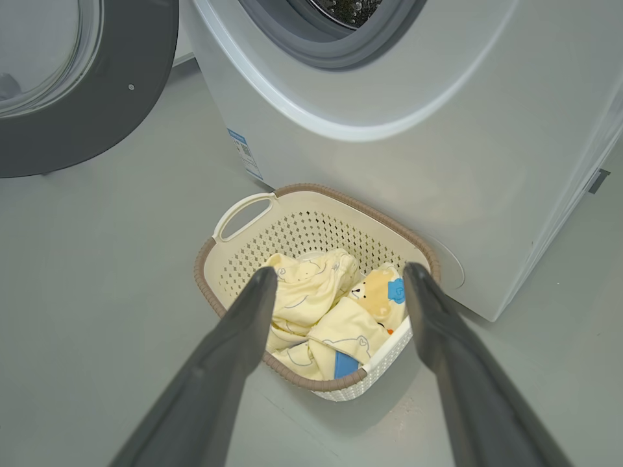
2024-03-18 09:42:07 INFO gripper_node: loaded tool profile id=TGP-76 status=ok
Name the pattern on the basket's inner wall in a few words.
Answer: rows of small holes
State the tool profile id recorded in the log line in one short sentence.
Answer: The tool profile id is TGP-76.
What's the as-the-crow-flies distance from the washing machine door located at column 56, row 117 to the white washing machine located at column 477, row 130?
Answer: Approximately 51.0 cm
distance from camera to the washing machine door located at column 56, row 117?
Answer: Approximately 44.1 cm
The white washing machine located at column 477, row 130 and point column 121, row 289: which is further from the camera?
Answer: Point column 121, row 289
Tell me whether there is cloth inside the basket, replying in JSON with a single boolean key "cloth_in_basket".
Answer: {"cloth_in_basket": true}
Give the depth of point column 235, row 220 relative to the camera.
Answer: Approximately 68.2 cm
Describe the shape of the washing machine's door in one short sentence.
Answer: The washing machine's door is round.
